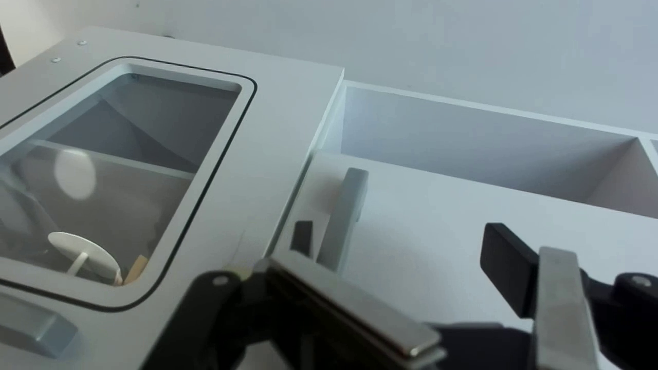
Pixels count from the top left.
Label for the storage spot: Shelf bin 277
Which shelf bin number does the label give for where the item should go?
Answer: The item should go in shelf bin 277.
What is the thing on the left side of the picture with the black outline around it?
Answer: It is a see-through window in a white door, like one on a toy oven.
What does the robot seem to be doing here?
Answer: Reaching for a cabinet door handle
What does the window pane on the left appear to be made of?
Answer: It appears to be made of clear plastic or glass.
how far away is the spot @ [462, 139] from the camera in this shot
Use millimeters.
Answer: 340 mm
